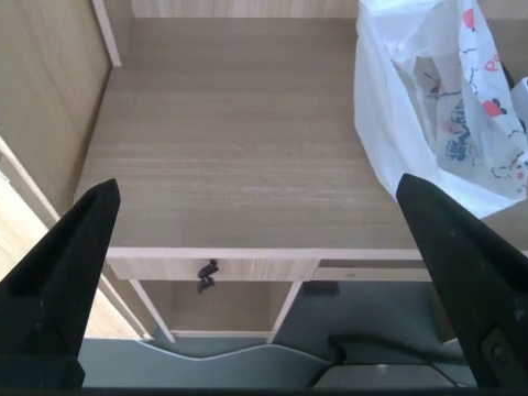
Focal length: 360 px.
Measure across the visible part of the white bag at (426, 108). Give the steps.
True span ≈ 18.5 cm
Endpoints: (355, 108), (512, 108)
Span in pixels = 512 - 355 = 157 px
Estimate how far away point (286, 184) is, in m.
0.46
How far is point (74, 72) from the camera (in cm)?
46.0
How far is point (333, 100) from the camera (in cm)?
54.1
